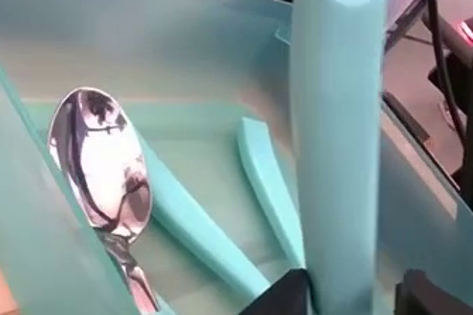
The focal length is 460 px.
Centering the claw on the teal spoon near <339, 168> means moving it 0 cm left and 3 cm up.
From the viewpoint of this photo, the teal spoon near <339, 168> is 9 cm away.
